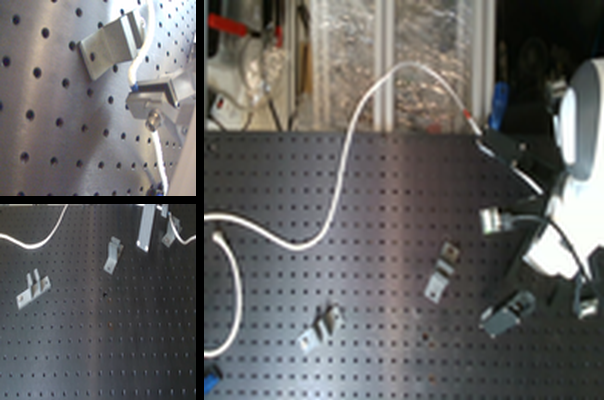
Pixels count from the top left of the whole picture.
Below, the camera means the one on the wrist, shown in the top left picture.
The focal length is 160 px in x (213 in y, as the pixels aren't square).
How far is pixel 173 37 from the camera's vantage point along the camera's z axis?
233 mm

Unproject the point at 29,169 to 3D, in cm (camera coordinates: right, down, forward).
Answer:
(-5.3, 4.0, 11.1)

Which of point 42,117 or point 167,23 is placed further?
point 167,23

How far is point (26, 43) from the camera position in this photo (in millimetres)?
108

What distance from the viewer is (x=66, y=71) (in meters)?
0.13

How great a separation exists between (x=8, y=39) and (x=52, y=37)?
0.115ft

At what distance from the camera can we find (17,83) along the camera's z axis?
0.10 m

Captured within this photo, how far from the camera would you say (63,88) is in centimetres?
12.7

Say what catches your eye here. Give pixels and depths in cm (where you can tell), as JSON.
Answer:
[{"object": "cable", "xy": [132, 69]}, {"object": "grey bracket", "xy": [110, 46], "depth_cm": 14.7}]

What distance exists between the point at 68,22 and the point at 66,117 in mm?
59

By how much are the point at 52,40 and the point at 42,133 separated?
0.06m

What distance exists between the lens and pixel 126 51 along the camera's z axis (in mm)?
135

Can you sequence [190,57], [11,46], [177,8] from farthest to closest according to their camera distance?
[190,57], [177,8], [11,46]

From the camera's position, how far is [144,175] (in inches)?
7.65

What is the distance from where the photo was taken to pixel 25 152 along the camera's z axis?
12.0cm

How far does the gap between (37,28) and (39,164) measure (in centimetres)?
7.9

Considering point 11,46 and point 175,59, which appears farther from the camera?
point 175,59

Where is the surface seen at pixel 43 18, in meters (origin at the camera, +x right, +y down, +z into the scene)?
(-0.043, -0.047, 0.114)
